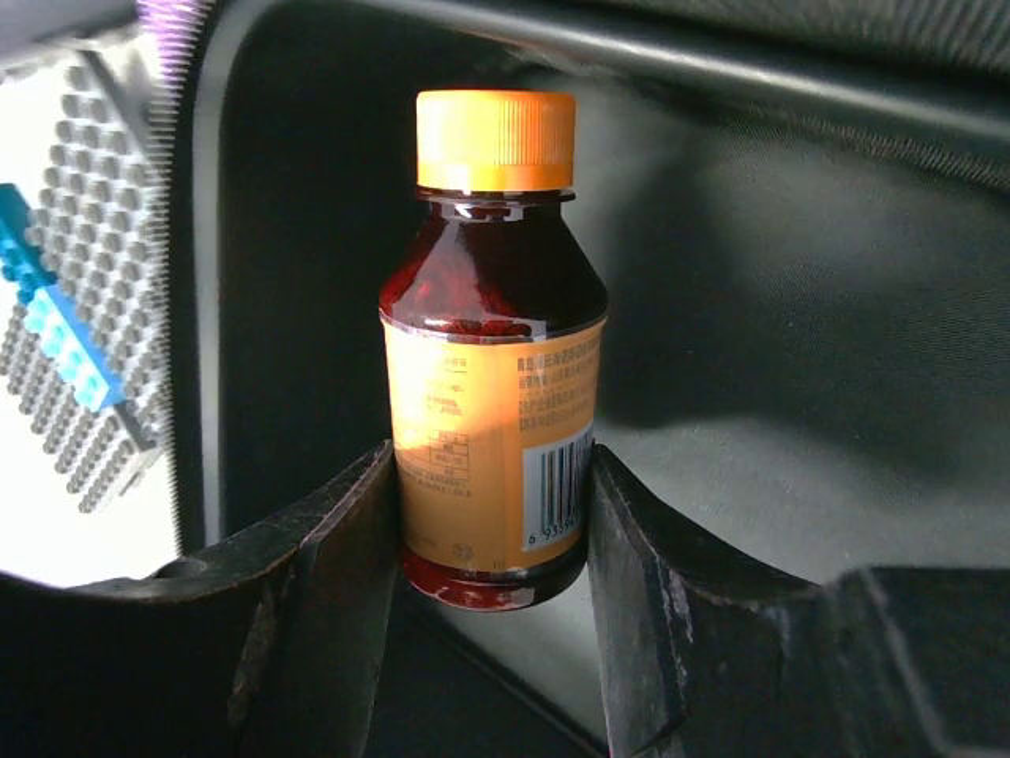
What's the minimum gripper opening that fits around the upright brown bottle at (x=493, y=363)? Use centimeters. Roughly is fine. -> Probably around 4 centimeters.
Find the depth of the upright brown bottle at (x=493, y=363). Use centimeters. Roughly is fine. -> That's 11 centimeters.
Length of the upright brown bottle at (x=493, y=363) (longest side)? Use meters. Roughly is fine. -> around 0.10 meters
